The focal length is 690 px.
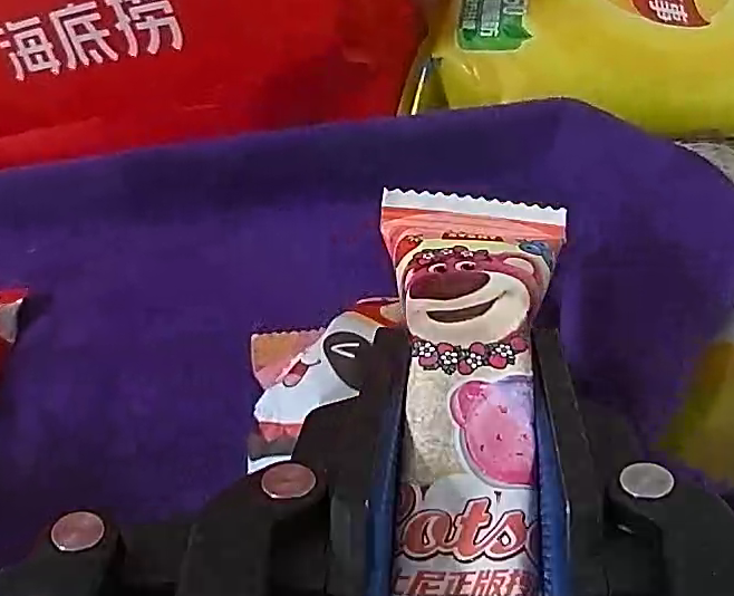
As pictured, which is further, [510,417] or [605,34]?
[605,34]

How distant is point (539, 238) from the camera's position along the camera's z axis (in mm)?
135

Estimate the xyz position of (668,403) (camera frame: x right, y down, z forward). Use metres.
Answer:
(0.068, 0.026, 0.147)

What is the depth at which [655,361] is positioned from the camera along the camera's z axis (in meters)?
0.156

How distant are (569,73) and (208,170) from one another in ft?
0.466

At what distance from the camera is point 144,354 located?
0.792 ft

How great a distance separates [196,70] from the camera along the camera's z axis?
0.237 m

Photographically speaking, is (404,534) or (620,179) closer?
(404,534)

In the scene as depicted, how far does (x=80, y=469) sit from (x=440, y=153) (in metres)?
0.166

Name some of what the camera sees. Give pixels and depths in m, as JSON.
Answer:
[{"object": "yellow chip bag", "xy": [644, 41], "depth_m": 0.227}, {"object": "white bear-print oat bar packet", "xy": [471, 399], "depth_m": 0.106}]

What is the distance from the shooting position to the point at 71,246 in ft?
0.951

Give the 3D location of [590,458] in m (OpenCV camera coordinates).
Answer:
(0.029, 0.022, 0.086)

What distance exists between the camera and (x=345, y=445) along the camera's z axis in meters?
0.094

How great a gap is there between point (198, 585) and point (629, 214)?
0.539 ft

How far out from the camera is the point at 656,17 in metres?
0.231

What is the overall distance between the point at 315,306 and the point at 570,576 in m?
0.169

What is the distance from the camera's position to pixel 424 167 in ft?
0.782

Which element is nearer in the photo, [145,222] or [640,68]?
[640,68]
